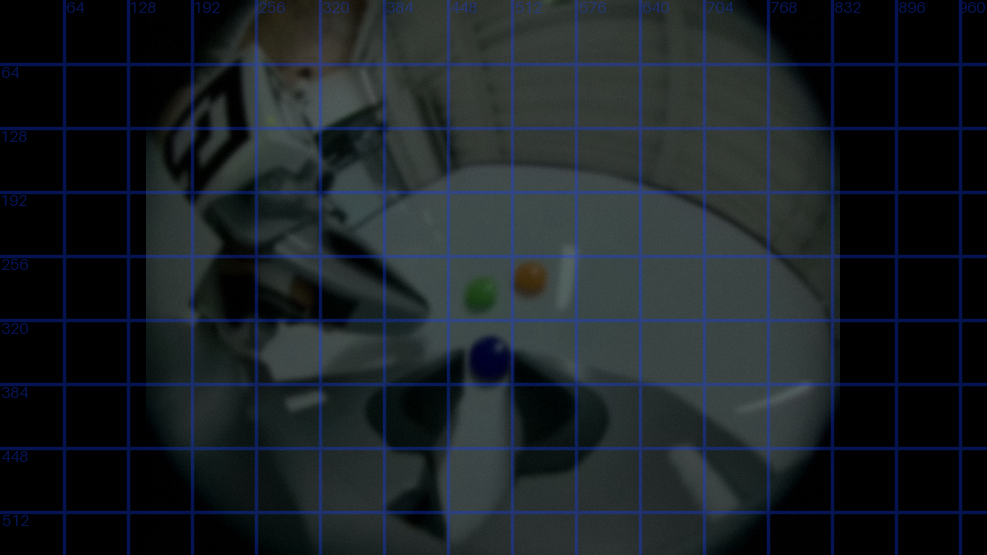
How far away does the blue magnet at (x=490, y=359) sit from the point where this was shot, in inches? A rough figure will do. 4
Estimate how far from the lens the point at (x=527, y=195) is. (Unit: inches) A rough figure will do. 11
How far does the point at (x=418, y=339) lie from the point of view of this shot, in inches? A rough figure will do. 5
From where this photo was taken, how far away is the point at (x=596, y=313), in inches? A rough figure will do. 5
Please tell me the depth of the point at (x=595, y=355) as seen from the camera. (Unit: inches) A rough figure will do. 4
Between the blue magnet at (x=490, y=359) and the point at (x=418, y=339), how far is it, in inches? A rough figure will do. 3
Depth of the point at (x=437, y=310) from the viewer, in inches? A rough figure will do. 6
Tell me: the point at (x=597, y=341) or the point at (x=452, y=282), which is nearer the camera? point at (x=597, y=341)
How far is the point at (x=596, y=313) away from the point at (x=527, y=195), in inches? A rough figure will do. 9
